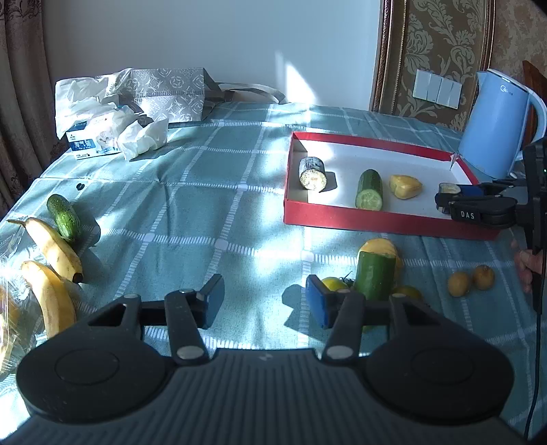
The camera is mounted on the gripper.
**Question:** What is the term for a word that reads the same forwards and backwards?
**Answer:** A palindrome.

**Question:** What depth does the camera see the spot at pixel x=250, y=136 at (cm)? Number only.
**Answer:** 45.5

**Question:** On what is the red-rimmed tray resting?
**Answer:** The table with the blue-green covering.

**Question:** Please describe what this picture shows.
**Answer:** A black gripper with two fingers reaches over a table with a blue-green covering, on which there are bananas, other produce-like items, a red-rimmed tray and some packages, while another gripper is visible at the right.

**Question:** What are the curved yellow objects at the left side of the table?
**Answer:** Bananas.

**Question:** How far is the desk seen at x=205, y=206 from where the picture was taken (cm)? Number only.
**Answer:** 30.7

